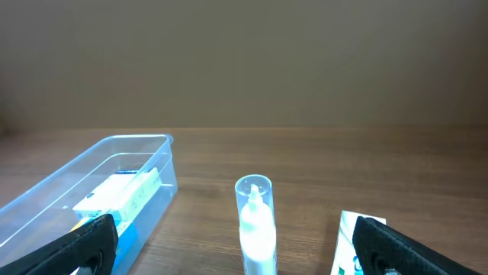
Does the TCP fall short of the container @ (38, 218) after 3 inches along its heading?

Yes

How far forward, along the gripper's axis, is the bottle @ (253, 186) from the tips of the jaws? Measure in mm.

90 millimeters or so.

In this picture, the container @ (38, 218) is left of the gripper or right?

Left.

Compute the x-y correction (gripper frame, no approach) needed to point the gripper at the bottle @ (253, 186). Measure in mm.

The alignment correction needed for the bottle @ (253, 186) in the gripper frame is 9 millimeters right and 45 millimeters down.

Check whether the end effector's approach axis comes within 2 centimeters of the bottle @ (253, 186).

No

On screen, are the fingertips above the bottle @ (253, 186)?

No.

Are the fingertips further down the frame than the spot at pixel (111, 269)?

No.

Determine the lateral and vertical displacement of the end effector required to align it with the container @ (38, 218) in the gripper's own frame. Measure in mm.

It's 253 millimeters left and 147 millimeters down in the gripper's frame.

